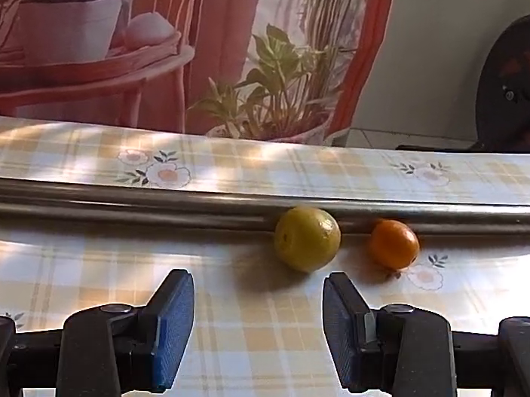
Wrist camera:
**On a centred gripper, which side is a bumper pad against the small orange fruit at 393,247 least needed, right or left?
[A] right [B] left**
B

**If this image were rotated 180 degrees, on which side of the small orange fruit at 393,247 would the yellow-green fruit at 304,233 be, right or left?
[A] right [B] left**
A

